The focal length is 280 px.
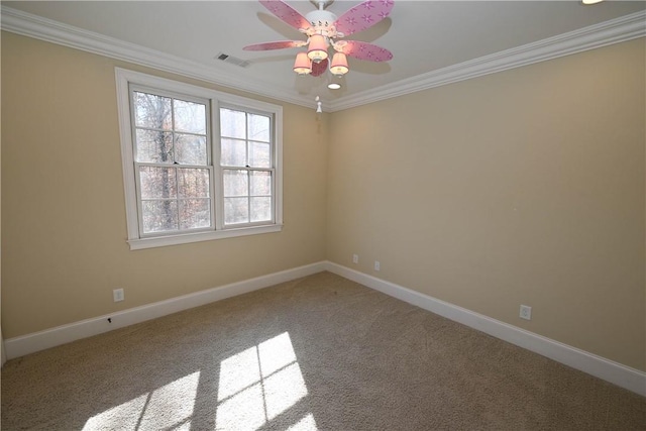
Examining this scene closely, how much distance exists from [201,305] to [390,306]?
2.10m

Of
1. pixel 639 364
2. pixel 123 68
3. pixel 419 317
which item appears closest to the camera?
pixel 639 364

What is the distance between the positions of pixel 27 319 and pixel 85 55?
7.04ft

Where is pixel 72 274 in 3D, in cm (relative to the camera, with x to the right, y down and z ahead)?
(-210, 49, 236)

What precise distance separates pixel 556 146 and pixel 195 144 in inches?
128

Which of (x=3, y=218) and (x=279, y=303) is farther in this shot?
(x=279, y=303)

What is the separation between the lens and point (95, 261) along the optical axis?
245 centimetres

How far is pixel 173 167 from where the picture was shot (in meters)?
2.78

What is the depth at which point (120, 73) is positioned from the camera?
240 centimetres

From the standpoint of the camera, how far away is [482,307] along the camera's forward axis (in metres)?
2.70

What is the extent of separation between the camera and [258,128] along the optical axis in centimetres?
342

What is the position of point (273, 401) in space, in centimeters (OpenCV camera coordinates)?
(-33, 121, 183)

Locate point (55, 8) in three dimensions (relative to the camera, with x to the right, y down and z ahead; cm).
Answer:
(-180, -139, 189)

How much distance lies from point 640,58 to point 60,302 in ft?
15.2

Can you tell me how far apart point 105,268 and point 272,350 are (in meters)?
1.65

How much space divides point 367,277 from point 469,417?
6.78 ft

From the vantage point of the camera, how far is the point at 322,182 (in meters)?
4.11

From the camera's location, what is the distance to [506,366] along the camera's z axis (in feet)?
7.19

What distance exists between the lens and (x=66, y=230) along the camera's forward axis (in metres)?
2.29

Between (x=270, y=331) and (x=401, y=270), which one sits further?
(x=401, y=270)

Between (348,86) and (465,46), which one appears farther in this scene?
(348,86)

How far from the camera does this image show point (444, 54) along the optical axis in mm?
2412

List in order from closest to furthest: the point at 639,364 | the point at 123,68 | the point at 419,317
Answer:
the point at 639,364, the point at 123,68, the point at 419,317
